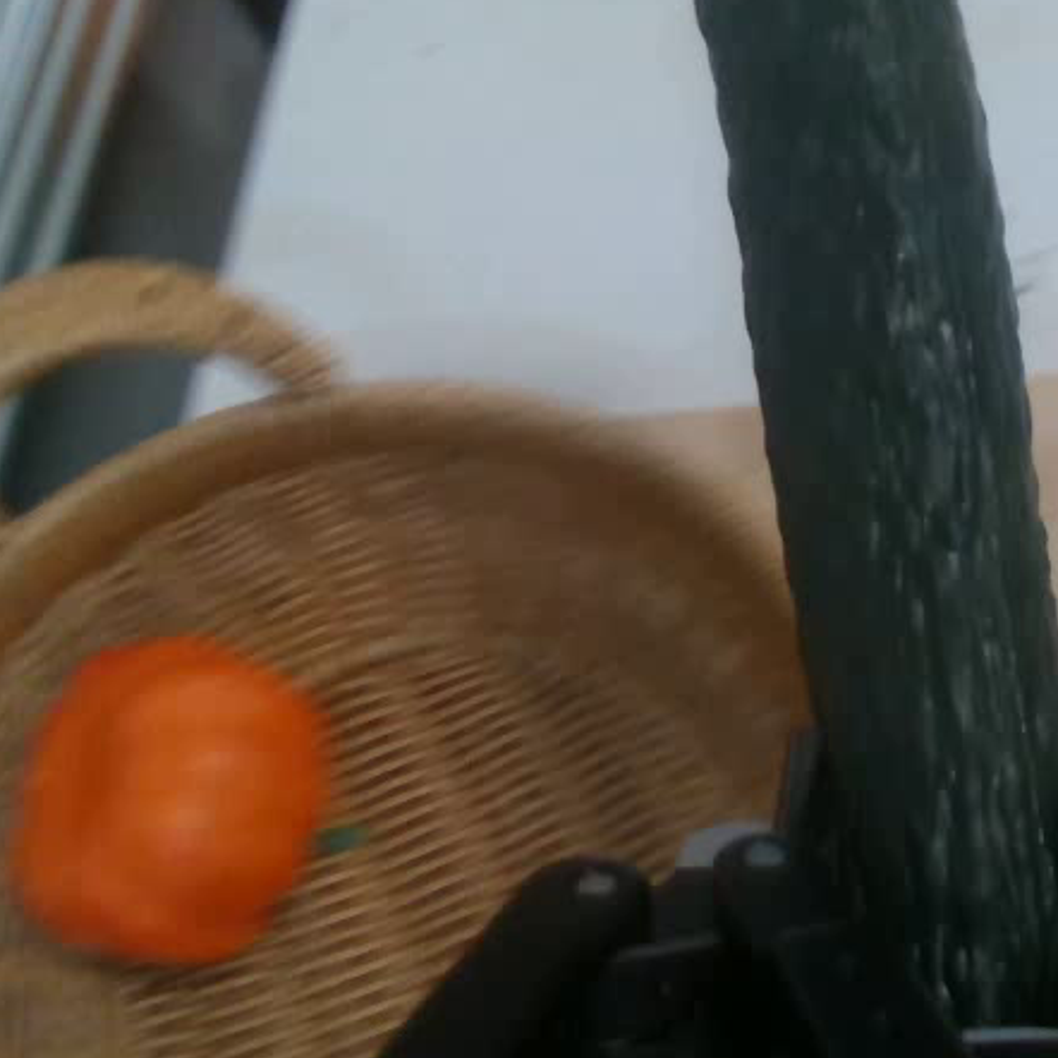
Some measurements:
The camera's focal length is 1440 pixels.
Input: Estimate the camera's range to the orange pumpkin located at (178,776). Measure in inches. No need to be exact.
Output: The depth is 13 inches.
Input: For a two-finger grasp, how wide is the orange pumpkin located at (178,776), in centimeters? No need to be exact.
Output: Probably around 7 centimeters.
